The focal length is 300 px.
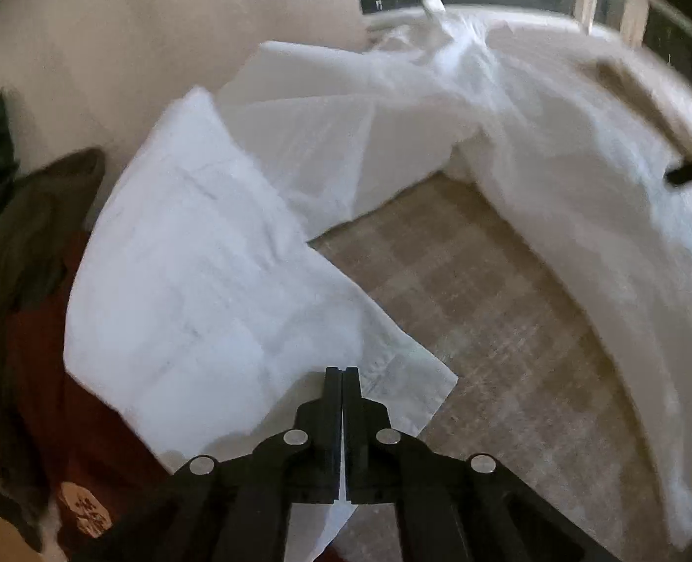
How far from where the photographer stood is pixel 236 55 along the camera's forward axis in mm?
203

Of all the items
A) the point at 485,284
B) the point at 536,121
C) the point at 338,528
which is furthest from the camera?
the point at 536,121

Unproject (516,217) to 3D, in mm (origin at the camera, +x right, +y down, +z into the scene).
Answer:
(94, -36, 146)

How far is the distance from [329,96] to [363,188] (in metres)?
0.063

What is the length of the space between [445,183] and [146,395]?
19.0 centimetres

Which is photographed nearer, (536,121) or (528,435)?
(528,435)

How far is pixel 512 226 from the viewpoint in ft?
0.484

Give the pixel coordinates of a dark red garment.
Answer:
[62,406]

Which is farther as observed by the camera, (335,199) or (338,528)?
(335,199)

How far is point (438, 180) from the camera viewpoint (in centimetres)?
16.5

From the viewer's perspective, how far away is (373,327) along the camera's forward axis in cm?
13.0

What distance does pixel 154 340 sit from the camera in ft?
0.367

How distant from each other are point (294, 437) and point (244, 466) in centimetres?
1.6

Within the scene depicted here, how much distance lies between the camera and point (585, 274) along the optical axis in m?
0.125

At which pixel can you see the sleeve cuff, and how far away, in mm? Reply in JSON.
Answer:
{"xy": [396, 382], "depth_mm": 120}

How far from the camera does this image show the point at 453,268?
0.452 ft

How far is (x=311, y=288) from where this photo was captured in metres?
0.137

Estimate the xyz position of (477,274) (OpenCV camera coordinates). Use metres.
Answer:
(0.063, -0.004, 0.135)

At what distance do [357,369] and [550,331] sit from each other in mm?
93
